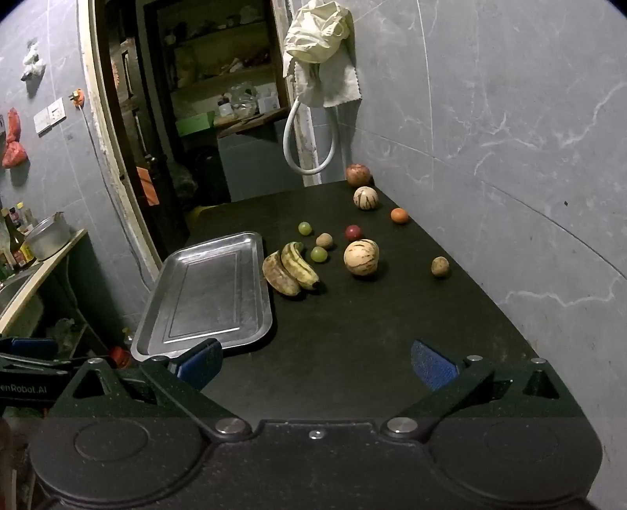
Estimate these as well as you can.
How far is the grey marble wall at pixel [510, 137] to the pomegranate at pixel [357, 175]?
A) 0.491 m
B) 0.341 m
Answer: A
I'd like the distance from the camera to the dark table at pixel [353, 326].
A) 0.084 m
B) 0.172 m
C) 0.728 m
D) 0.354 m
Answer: D
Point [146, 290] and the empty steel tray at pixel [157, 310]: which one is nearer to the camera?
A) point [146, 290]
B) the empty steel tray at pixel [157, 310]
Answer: B
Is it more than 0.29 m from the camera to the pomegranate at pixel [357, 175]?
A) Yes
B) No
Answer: A
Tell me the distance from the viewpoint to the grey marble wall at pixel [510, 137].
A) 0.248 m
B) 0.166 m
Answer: A
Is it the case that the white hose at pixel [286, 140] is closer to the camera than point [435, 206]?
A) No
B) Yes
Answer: A
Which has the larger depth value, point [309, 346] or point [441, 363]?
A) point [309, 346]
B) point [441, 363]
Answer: A
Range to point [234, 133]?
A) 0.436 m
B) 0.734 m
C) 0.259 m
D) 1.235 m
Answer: D
